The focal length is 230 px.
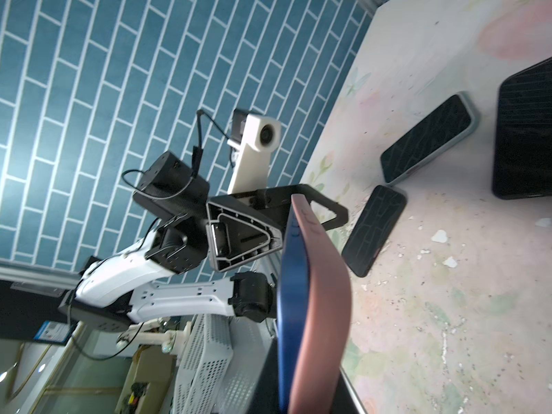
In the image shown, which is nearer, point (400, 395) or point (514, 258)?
point (514, 258)

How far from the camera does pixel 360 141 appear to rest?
1.708 ft

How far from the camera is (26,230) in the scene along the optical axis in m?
0.647

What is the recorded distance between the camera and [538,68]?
0.803ft

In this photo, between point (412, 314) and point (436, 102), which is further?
point (436, 102)

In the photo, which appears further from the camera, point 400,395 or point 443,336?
point 400,395

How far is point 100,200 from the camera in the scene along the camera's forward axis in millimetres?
667

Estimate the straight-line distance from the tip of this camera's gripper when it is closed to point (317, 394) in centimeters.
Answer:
4.4

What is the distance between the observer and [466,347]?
230 millimetres

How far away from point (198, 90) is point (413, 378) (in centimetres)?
71.7

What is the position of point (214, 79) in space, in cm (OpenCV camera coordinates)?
(-15.8, -31.5, 64.7)

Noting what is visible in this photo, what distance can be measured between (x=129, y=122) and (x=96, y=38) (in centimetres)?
16.5

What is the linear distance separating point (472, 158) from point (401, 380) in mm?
288

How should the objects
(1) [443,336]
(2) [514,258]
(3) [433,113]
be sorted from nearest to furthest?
(2) [514,258], (1) [443,336], (3) [433,113]

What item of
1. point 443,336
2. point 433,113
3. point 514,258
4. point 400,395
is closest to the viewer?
point 514,258

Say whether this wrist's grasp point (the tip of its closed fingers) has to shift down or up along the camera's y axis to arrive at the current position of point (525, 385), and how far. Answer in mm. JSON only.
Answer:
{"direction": "down", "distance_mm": 96}

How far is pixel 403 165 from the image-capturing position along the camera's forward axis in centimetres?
37.5

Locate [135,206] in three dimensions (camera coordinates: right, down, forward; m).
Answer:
(-0.390, 0.002, 0.694)

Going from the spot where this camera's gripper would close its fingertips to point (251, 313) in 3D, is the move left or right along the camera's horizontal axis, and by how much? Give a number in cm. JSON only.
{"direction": "left", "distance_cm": 5.6}

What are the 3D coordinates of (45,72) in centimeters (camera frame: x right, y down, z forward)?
(-49.2, -27.0, 56.5)

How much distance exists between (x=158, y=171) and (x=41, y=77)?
1.816ft

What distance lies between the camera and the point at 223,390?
29.27 inches

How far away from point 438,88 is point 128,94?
0.673 meters

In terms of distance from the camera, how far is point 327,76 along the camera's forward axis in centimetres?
72.0

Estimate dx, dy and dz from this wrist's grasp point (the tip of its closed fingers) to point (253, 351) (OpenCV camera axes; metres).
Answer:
(-0.068, 0.326, 0.556)

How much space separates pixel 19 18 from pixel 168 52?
0.260 m

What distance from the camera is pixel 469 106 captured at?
30.6 cm
